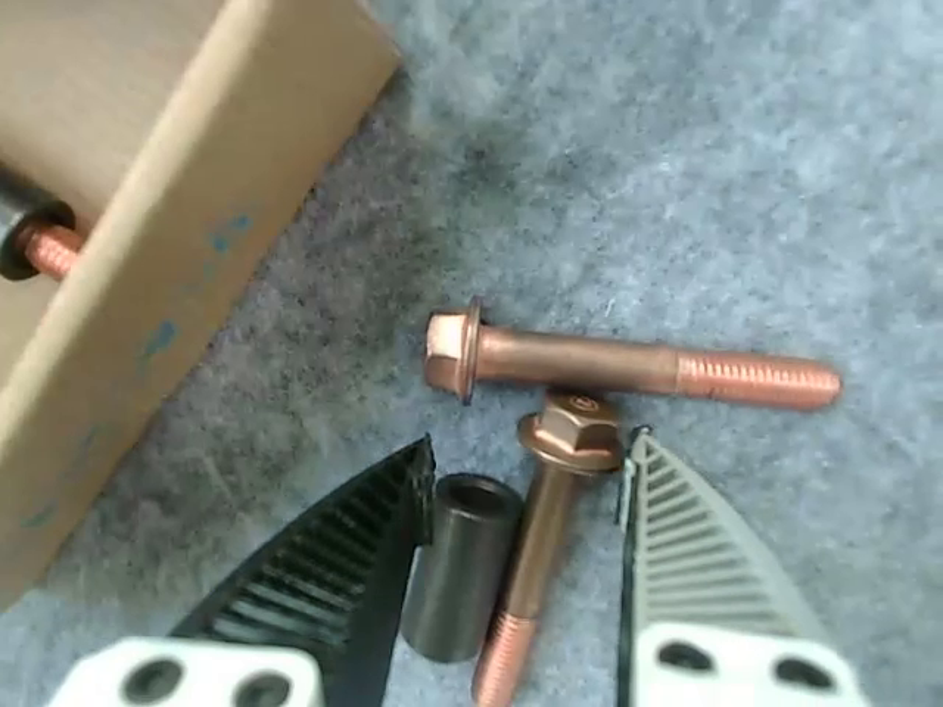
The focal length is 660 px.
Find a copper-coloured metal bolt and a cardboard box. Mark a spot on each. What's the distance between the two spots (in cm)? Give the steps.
Copper-coloured metal bolt: at (466, 349), depth: about 13.3 cm
Cardboard box: at (184, 121), depth: about 8.6 cm
Difference across the image: about 4.6 cm
Depth difference = 13.3 - 8.6 = 4.7 cm
Distance = sqrt(difference across the image^2 + depth difference^2) = sqrt(4.6^2 + 4.7^2) = 6.6 cm
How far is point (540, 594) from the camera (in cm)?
14.6
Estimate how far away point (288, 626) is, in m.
0.084
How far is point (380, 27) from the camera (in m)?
0.131
